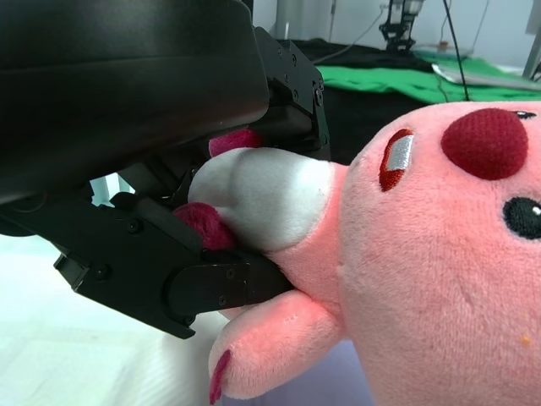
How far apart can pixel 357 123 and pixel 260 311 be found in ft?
2.35

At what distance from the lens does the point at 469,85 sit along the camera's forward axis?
2.662ft

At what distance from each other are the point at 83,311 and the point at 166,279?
21.7 centimetres

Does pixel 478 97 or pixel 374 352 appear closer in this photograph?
pixel 374 352

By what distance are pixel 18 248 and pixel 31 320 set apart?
10.4cm

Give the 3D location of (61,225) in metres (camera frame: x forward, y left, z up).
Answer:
(0.074, 0.048, -0.005)

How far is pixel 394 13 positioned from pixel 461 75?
344mm

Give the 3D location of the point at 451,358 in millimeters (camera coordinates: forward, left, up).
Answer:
(72, -38, -34)

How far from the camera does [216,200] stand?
0.12m

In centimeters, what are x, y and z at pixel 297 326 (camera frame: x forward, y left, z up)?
(10.3, -0.7, -3.8)

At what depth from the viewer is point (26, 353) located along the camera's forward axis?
228mm

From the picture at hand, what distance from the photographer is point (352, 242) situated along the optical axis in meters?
0.10

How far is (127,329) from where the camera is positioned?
250 millimetres

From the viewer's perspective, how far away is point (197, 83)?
0.235 feet

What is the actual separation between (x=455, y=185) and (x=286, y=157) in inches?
2.16

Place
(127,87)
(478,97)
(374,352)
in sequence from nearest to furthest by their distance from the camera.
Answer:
1. (127,87)
2. (374,352)
3. (478,97)

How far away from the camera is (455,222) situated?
76 mm

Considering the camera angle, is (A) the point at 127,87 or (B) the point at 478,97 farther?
(B) the point at 478,97

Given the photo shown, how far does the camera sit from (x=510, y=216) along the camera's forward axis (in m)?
0.07

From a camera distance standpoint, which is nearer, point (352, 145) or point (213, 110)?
point (213, 110)

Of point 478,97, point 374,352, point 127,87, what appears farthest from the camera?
point 478,97

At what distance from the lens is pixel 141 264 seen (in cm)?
8.7

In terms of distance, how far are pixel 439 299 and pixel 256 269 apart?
0.06 meters
